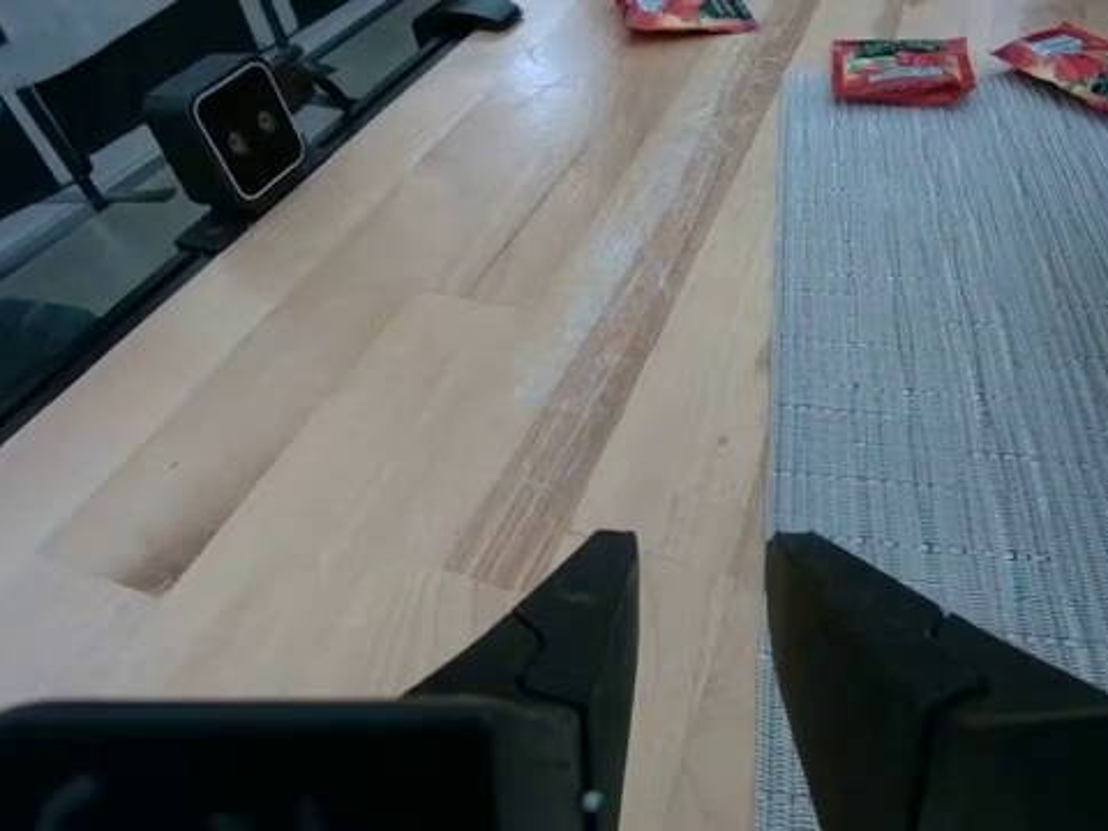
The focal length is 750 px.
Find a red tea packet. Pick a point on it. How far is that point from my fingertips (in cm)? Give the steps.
Where the fingertips would meet: pixel (702, 547), depth ≈ 10.9 cm
Red tea packet: pixel (885, 70), depth ≈ 35.8 cm
Forward = object depth - fingertip depth = 35.8 - 10.9 = 24.9 cm
Right of the fingertips ≈ 11.2 cm
Down from the fingertips ≈ -18.6 cm
Straight-line distance = √(forward² + right² + down²) = √(24.9² + 11.2² + (-18.6)²) = 33.0 cm
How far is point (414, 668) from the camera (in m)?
0.18
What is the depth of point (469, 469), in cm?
22.3
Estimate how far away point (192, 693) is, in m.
0.18
